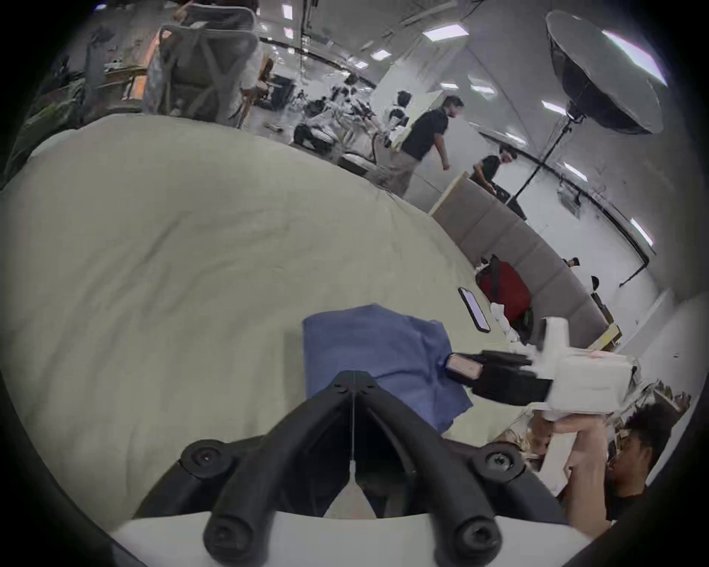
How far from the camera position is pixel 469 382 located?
0.200 m

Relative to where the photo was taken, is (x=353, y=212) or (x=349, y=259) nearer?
(x=349, y=259)

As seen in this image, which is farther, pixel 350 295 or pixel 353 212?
pixel 353 212

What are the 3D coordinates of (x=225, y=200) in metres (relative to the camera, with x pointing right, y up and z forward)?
(-0.233, 0.151, 0.313)

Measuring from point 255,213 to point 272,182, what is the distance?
0.552 ft

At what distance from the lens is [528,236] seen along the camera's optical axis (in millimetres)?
721

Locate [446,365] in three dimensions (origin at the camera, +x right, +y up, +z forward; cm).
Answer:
(10.9, -9.7, 22.4)

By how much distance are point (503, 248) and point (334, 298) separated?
2.993ft

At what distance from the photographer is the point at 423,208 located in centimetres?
324.6

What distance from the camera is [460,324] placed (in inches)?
18.55

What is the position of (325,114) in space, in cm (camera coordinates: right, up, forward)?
(-48.9, 279.5, 272.0)

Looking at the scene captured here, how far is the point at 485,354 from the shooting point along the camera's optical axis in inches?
8.22

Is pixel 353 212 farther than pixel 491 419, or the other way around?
pixel 353 212

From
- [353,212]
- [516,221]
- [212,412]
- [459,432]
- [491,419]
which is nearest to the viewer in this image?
[212,412]

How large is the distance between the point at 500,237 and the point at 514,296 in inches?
13.05

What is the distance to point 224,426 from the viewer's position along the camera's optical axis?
125 millimetres

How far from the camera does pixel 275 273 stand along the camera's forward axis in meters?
0.271

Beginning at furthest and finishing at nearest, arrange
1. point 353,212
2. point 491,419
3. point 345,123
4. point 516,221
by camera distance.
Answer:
point 345,123
point 516,221
point 353,212
point 491,419

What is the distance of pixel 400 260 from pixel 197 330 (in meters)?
0.452

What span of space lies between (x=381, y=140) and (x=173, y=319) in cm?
315.1

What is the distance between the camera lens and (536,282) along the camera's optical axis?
2.195 feet

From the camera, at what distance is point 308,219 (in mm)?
413

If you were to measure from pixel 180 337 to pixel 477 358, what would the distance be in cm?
31.5
